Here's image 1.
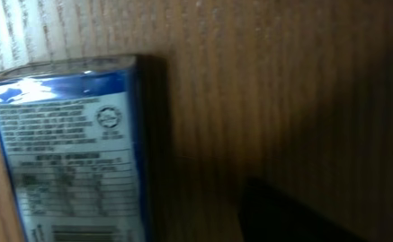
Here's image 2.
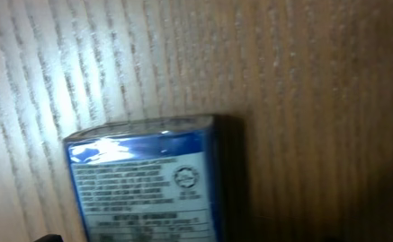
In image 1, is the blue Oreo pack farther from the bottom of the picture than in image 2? Yes.
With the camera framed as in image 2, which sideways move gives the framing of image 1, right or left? Right.
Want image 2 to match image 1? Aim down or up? Down.
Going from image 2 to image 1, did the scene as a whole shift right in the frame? No.
